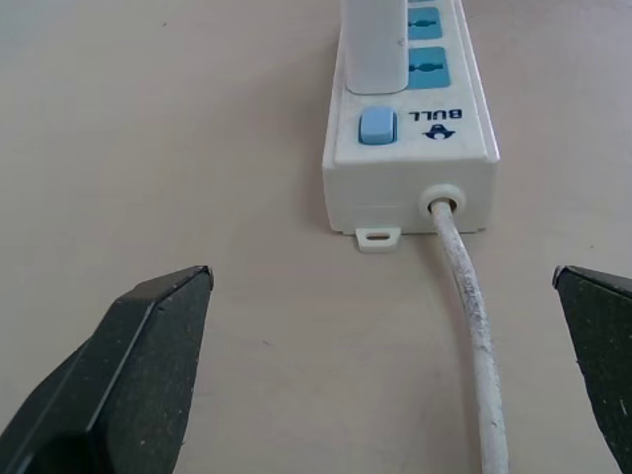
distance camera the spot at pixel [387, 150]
About 168 mm
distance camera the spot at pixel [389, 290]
About 169 mm
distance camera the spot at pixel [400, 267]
About 175 mm
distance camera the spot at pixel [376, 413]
About 138 mm
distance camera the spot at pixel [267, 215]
About 202 mm
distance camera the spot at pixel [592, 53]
About 255 mm
